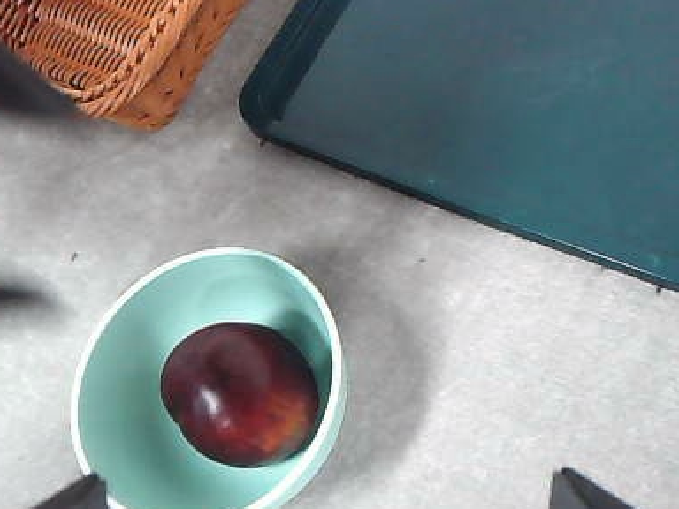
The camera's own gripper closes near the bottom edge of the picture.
Operator: Identify whether the bowl located at (131, 449) is left or right of the gripper in the image. Tell me briefly.
Robot: Confirmed: left.
Operator: How much farther forward along the gripper's axis is the bowl located at (131, 449) than the fingertips? Tell me briefly.
Robot: Approx. 7.2 inches.
